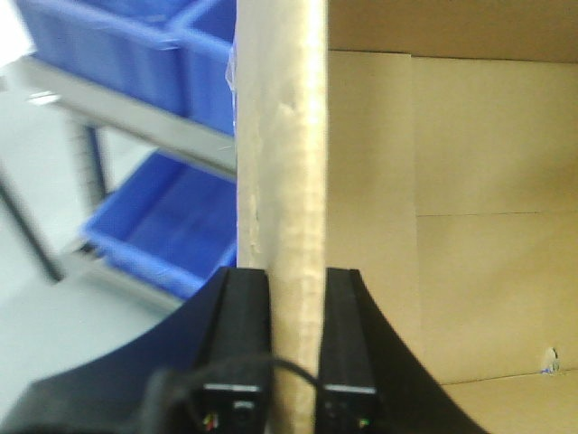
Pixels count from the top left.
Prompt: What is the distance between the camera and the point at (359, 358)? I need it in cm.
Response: 7.8 cm.

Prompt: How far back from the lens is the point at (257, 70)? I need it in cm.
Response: 12.8 cm.

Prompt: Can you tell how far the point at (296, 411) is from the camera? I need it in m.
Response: 0.079 m.

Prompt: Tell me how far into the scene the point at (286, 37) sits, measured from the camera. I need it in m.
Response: 0.093 m.

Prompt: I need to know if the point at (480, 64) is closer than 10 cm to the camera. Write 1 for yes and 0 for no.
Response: 0

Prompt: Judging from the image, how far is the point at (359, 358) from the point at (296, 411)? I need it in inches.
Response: 0.6 in.

